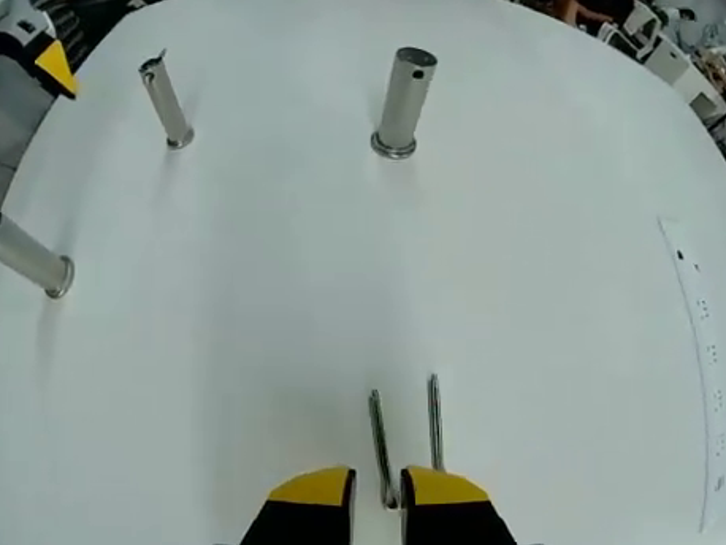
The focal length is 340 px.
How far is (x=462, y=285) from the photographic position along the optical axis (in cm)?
15.9

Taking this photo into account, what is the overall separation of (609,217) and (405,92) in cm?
17.2

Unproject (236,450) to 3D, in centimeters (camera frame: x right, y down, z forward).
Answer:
(-5.3, 7.2, 11.8)

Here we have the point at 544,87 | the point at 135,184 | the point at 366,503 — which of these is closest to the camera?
the point at 366,503

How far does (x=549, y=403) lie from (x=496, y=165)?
0.475 feet

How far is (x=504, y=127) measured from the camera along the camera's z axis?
0.709 feet

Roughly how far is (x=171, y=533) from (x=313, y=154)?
0.208m

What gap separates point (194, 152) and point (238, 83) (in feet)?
0.245

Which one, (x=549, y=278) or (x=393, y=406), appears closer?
(x=393, y=406)

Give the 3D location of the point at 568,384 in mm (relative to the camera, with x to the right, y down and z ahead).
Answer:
(108, 54, 145)

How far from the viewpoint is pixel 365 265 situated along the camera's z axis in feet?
0.517

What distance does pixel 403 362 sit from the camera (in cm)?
14.1

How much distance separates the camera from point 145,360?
128 mm

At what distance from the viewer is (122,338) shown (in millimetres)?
130

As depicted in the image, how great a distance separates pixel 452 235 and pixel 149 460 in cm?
18.4

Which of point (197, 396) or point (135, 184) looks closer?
point (197, 396)

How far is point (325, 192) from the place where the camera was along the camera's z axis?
17.3 cm

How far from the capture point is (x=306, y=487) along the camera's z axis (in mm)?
85

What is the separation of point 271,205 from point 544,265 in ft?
0.496

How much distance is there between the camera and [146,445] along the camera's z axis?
112 millimetres

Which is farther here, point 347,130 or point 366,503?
point 347,130

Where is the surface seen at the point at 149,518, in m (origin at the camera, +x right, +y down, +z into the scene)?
(-0.098, 0.107, 0.098)

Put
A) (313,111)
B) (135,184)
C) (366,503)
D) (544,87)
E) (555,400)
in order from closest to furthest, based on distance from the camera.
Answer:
(366,503) < (555,400) < (135,184) < (313,111) < (544,87)
